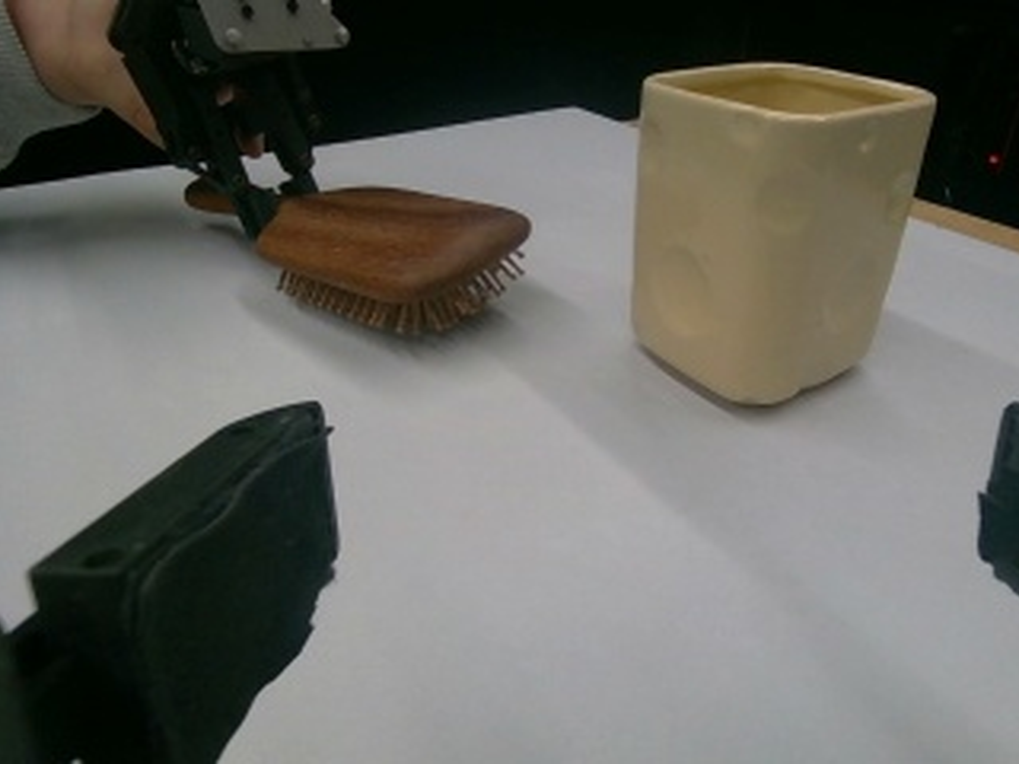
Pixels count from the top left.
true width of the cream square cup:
9.6 cm.
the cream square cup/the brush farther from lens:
The brush.
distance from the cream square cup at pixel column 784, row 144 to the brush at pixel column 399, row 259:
16.2 cm.
